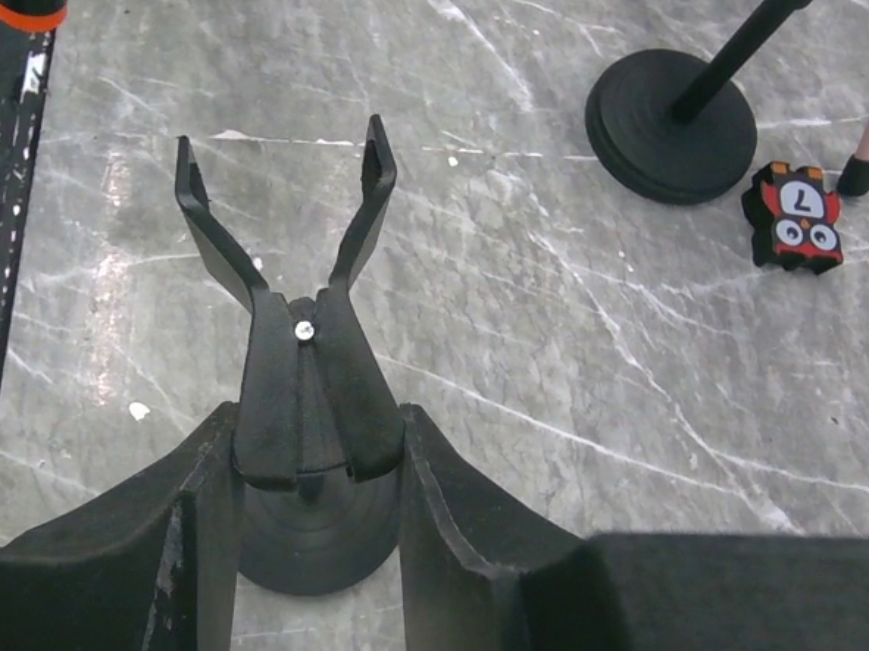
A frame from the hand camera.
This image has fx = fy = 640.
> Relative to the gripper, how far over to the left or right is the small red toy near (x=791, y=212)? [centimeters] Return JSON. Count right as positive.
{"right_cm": 29.0}
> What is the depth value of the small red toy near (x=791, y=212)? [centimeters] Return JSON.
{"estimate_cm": 40.4}
